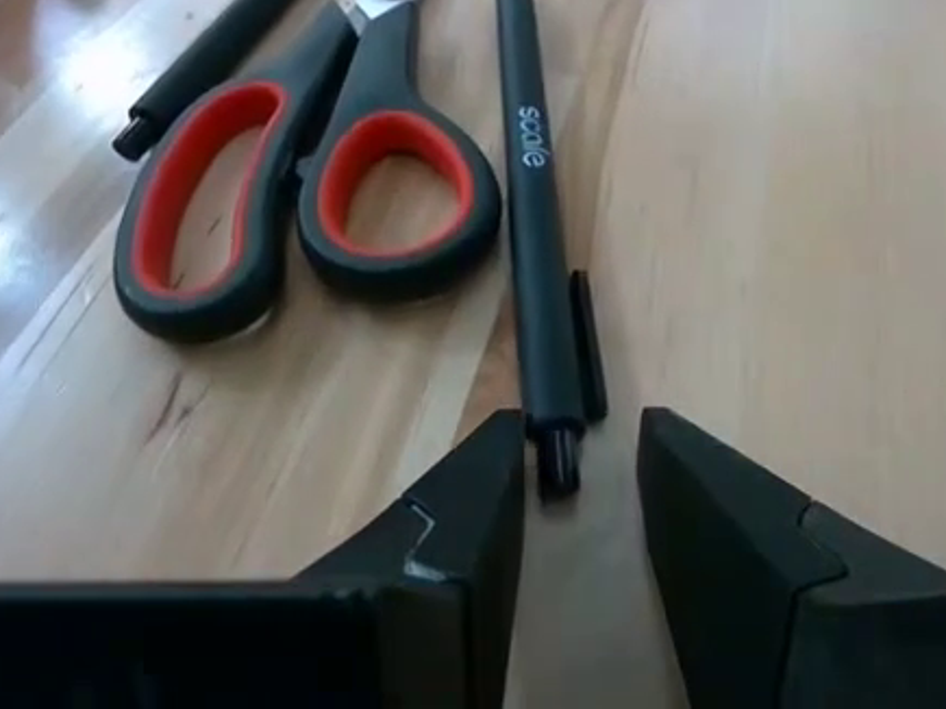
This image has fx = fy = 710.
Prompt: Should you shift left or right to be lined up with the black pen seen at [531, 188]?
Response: Left, no doubt.

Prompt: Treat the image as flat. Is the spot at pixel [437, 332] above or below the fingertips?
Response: In the image, the spot at pixel [437, 332] is above the fingertips.

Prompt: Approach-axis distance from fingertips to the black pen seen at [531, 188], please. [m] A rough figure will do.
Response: 0.04m.

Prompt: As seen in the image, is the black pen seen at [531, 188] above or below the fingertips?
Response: In the image, the black pen seen at [531, 188] is above the fingertips.

